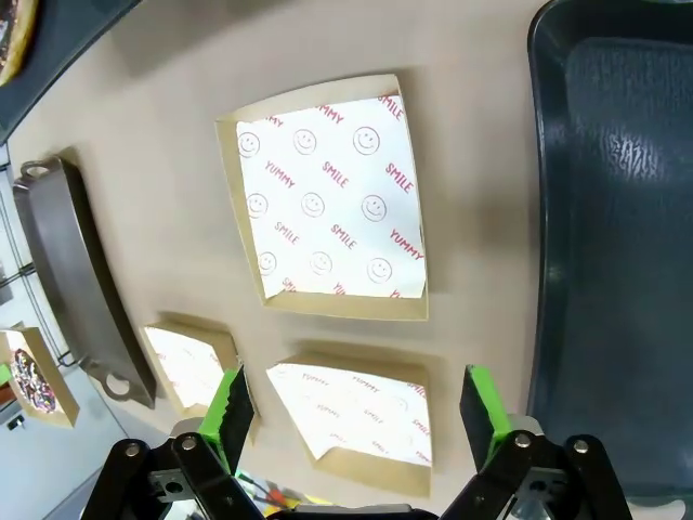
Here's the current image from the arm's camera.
point x=452, y=46 range from camera: 18.3 centimeters
3D dist point x=82, y=301 to point x=248, y=278: 39.8 centimeters
point x=248, y=278 camera distance: 32.4 centimeters
nearer item, point x=648, y=262 vs point x=17, y=282: point x=648, y=262
point x=198, y=125 camera depth: 27.8 centimeters
shallower of point x=204, y=151 and point x=82, y=301: point x=204, y=151
